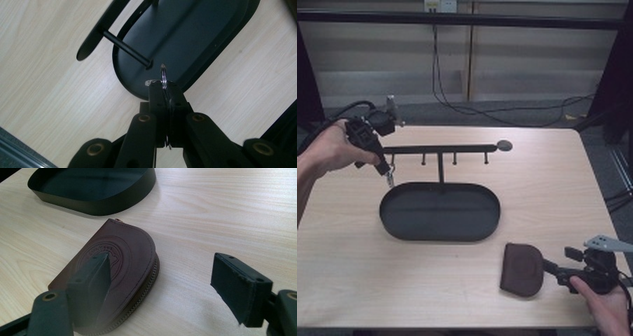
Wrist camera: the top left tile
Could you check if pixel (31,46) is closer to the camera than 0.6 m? Yes
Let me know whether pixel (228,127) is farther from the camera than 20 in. No
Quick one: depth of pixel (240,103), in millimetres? Its depth is about 299 mm.
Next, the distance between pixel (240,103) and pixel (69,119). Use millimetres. Best guess: 338 mm.
